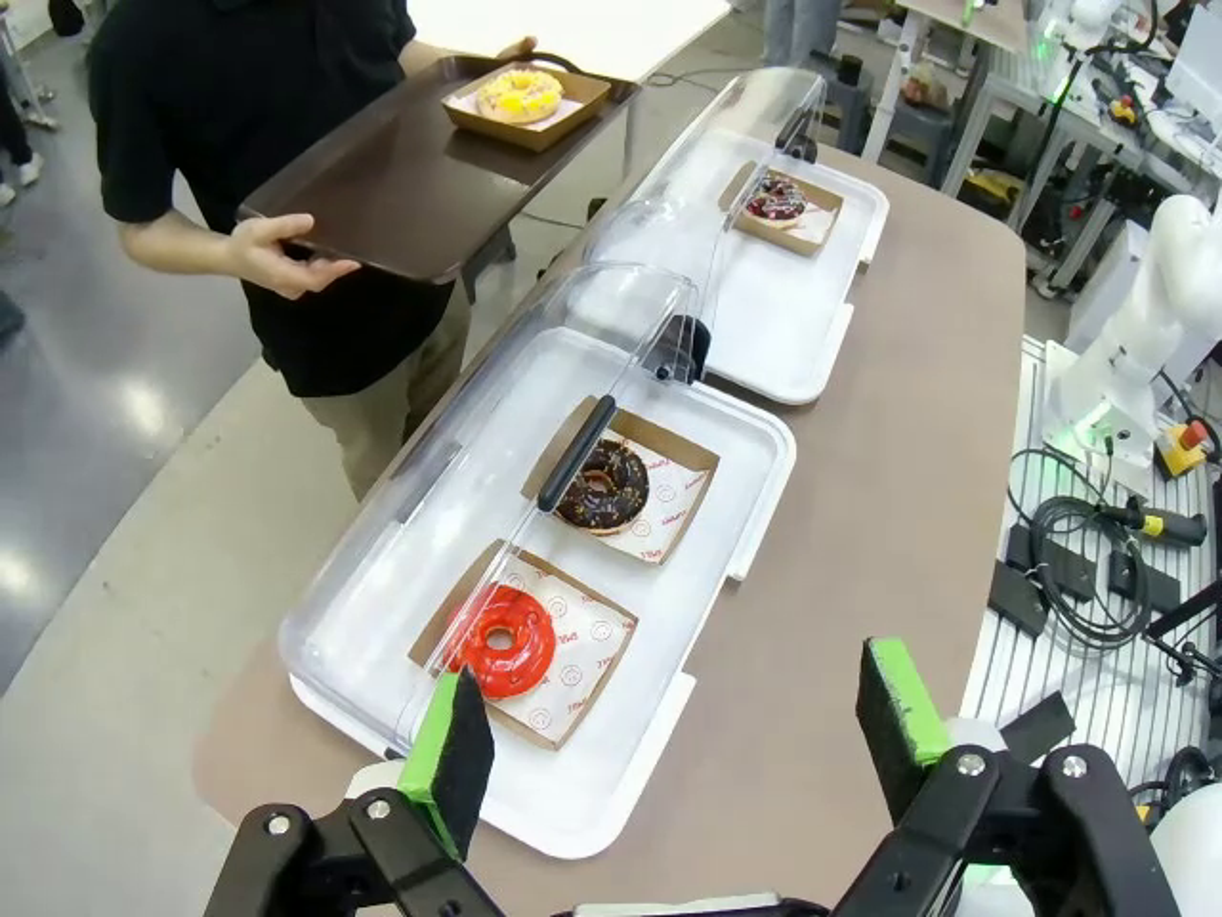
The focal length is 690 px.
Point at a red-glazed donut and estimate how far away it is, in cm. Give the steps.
Location: (506, 673)
Edge pixels: (469, 629), (550, 663)
Span in pixels = √((550 - 469)² + (663 - 629)²) = 88 px
Actual span ≈ 7.4 cm
Depth = focal length · actual span / span in pixels = 690 · 7.4 / 88 = 58.0 cm
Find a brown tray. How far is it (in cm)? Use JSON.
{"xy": [409, 191], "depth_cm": 57.4}
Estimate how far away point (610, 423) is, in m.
0.723
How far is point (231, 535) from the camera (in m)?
1.592
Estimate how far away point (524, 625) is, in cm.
56.6
